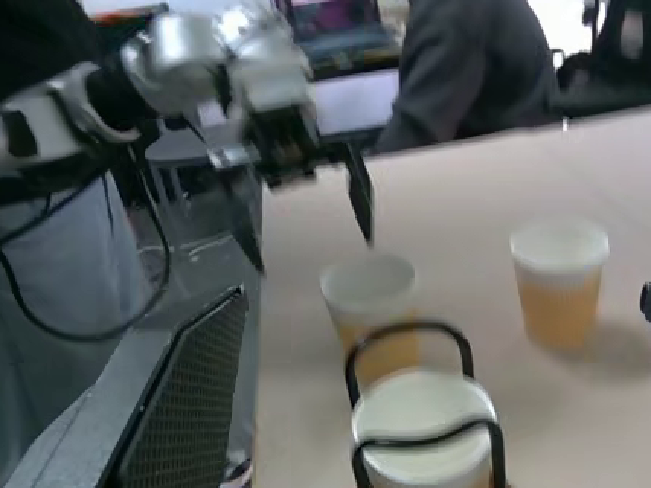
Question: Find the depth of the seated person at (467, 44). Measure in cm. No need to be exact. Return JSON.
Answer: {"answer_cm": 115}

Question: From the camera, how far is pixel (262, 160)? Measure in cm. No need to be exact. Return JSON.
Answer: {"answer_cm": 44}

Question: What is the distance between the camera and pixel (235, 34)? Measure in cm. No need to be exact. Return JSON.
Answer: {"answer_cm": 42}

Question: Could you estimate how far the holder at (426, 487) is from the camera? Measure in cm. No need to be exact. Return JSON.
Answer: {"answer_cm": 27}

Question: The holder at (426, 487) and the seated person at (467, 44): distance? Measure in cm. No need to be exact. Return JSON.
Answer: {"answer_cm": 104}

Question: Estimate the distance between the camera and pixel (151, 375). Measure in cm. No need to be exact. Return JSON.
Answer: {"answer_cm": 7}

Question: So how much further back is pixel (514, 17) than pixel (261, 113), then? Measure in cm. No need to be exact. Return JSON.
Answer: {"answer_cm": 78}

Question: How far into the scene is pixel (424, 162), counting from the camera? Measure in cm. No need to be exact. Return JSON.
Answer: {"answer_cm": 82}

